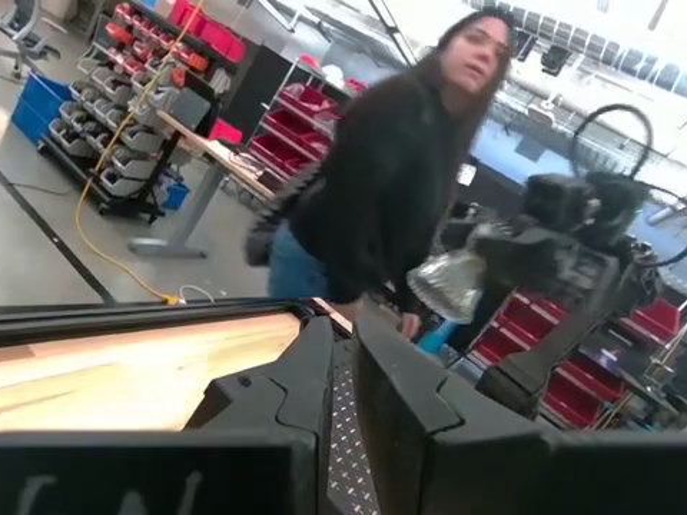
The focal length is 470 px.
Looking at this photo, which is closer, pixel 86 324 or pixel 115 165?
pixel 86 324

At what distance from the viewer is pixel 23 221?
2273 mm

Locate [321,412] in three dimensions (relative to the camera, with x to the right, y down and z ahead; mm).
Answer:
(-3, 22, 65)

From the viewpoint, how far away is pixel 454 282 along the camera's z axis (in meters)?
0.42

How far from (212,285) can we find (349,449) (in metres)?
2.88

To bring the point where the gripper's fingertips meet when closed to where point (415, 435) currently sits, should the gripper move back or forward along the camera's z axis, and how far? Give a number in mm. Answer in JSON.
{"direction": "back", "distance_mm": 44}

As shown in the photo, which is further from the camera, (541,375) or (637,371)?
(637,371)

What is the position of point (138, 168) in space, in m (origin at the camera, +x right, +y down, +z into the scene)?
(-1.372, -0.598, 2.981)

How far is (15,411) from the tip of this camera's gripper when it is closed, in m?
0.34

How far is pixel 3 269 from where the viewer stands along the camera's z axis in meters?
1.85

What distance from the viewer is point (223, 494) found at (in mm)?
35

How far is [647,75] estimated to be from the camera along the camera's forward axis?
3835 millimetres

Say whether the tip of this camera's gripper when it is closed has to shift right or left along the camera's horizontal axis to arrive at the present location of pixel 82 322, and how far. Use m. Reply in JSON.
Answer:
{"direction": "left", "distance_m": 0.256}

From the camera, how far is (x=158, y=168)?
309.1 cm

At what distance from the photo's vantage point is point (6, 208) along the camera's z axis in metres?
2.28

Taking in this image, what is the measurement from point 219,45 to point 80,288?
169.2 centimetres

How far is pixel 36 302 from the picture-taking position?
70.63 inches

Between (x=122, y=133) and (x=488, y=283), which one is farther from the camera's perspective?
(x=122, y=133)

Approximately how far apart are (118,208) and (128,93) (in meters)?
0.77

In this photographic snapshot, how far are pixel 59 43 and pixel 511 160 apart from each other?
5011 millimetres

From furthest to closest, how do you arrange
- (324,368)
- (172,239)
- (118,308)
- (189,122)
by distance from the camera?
1. (172,239)
2. (189,122)
3. (118,308)
4. (324,368)

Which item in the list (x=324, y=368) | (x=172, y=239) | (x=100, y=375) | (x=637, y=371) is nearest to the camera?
(x=324, y=368)

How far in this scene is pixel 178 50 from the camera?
2750mm

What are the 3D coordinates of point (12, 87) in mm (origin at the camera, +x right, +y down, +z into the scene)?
(-3118, -1601, 4079)

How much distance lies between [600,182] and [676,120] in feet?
14.34

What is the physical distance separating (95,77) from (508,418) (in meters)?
3.69

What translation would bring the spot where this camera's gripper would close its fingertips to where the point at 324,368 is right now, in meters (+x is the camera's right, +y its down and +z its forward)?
(-0.004, -0.001, -0.031)
